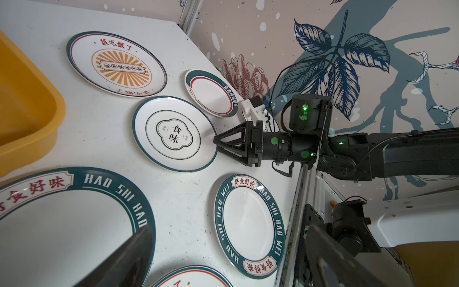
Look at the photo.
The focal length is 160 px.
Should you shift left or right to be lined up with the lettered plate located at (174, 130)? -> left
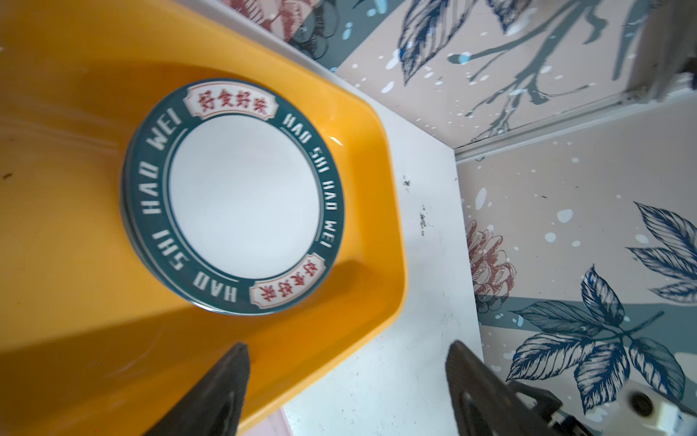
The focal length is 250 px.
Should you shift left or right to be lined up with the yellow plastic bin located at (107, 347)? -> left
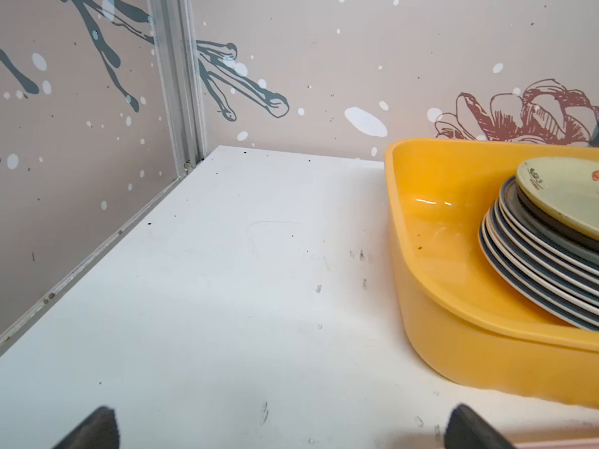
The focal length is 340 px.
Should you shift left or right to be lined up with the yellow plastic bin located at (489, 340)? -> right
